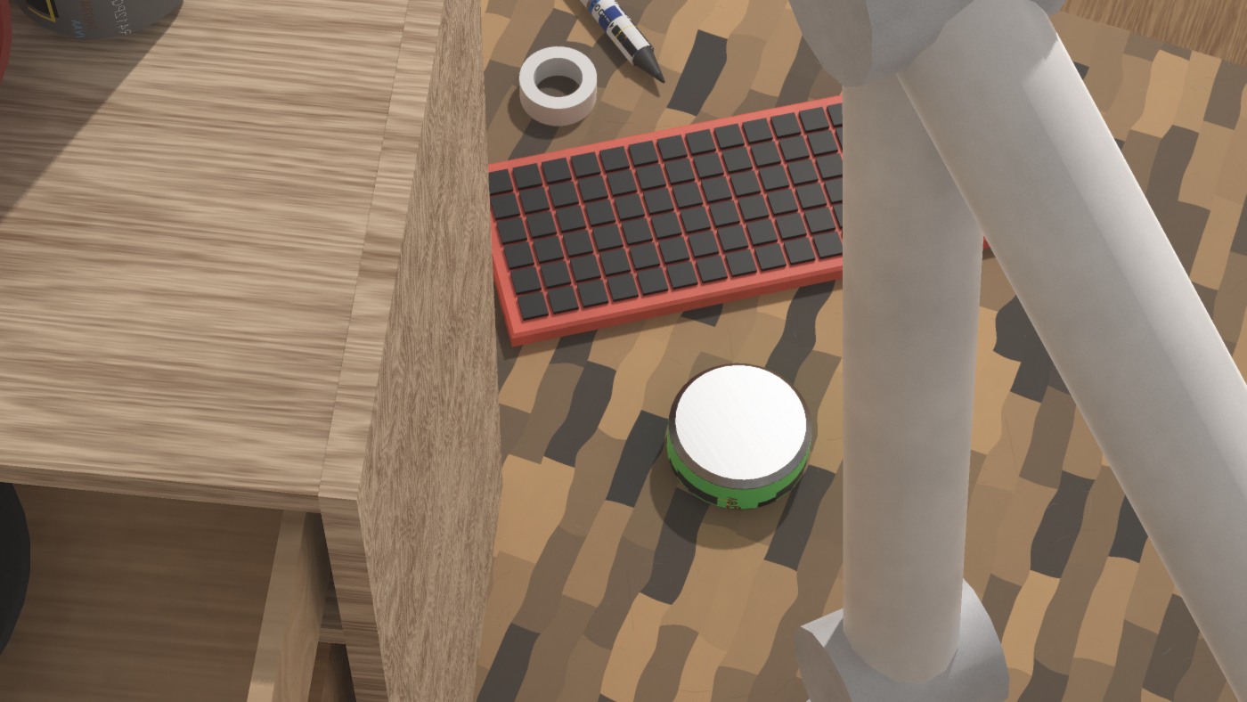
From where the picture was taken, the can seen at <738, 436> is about one hundred forty-three centimetres away.
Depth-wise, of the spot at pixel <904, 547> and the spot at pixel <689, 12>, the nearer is the spot at pixel <904, 547>.
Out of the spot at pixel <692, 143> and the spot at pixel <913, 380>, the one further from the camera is the spot at pixel <692, 143>.
